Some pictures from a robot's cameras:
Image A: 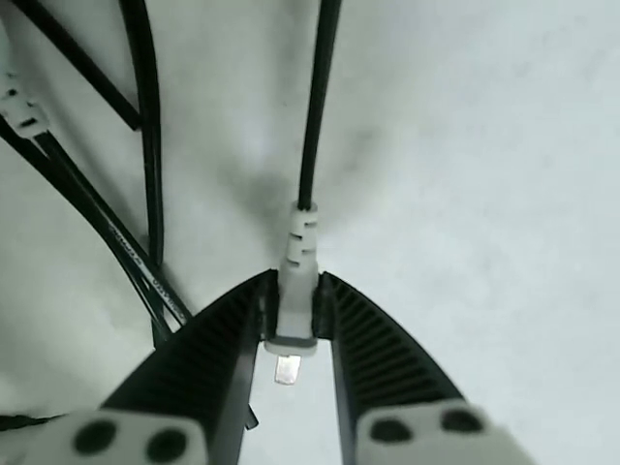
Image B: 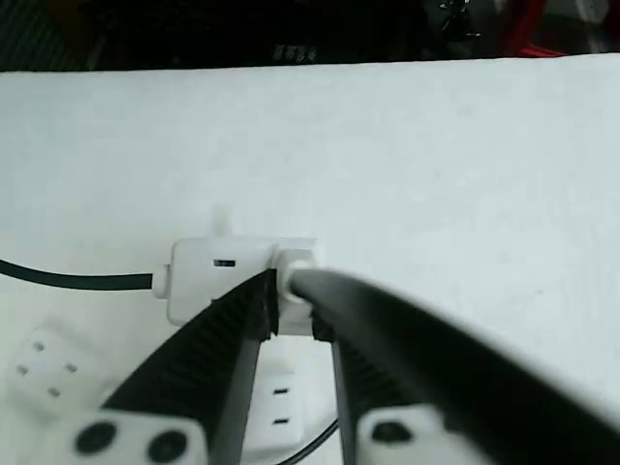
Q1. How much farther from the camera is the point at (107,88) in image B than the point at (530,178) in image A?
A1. 225mm

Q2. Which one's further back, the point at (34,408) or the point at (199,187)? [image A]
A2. the point at (34,408)

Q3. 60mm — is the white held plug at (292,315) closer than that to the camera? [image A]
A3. no

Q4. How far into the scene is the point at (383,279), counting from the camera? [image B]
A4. about 237mm

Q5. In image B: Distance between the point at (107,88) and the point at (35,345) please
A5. about 195mm

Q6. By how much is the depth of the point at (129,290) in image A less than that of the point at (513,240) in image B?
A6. 82mm

